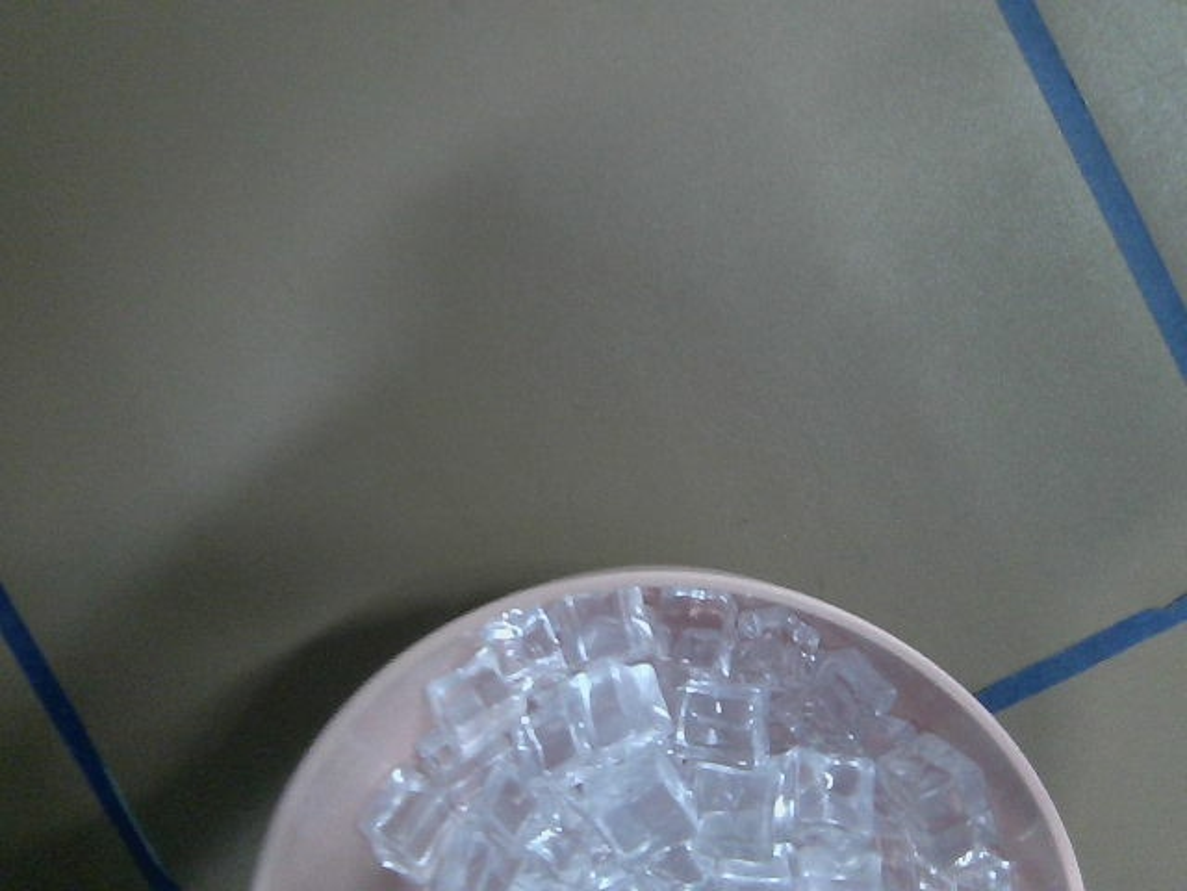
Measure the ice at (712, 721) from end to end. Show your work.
True size ≈ 2.6 cm
Edge pixels: (677, 718), (767, 728)
Apparent size = √((767 - 677)² + (728 - 718)²) = 91 px
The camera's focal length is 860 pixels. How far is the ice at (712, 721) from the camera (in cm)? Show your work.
Distance from the camera = focal length × true size / apparent size = 860 × 2.6 / 91 = 24.6 cm
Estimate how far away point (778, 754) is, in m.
0.242
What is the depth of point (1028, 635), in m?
0.289
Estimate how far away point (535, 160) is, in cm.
28.1
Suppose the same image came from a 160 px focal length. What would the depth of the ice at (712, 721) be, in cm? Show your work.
Distance from the camera = focal length × true size / apparent size = 160 × 2.6 / 91 = 4.6 cm
